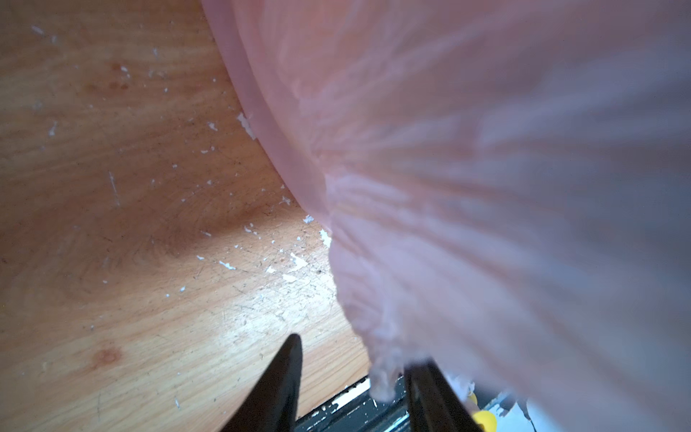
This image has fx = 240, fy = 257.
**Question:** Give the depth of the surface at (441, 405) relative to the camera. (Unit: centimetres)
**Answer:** 6.2 cm

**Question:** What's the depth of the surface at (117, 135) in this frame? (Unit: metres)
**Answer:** 0.155 m

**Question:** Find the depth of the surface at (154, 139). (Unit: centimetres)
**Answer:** 16.2 cm

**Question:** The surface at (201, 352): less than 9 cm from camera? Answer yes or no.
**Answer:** no

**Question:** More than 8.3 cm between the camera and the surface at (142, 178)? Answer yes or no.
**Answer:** yes

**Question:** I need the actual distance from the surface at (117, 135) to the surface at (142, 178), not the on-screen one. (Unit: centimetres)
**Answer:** 2.8 cm

